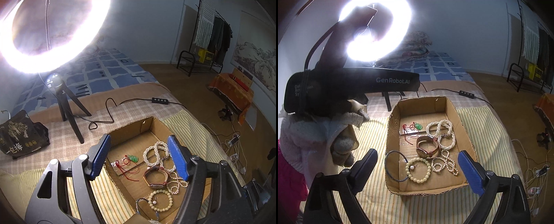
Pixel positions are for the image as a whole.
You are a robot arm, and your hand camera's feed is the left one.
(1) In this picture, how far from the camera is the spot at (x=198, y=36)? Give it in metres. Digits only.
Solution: 1.232
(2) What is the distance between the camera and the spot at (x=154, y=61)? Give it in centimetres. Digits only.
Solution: 179.0
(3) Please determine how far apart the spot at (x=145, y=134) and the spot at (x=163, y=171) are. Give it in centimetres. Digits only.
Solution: 12.7
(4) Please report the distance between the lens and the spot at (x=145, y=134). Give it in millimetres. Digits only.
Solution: 315
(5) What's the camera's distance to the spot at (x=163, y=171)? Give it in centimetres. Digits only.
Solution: 22.0
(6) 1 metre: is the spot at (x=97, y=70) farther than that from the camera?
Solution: no
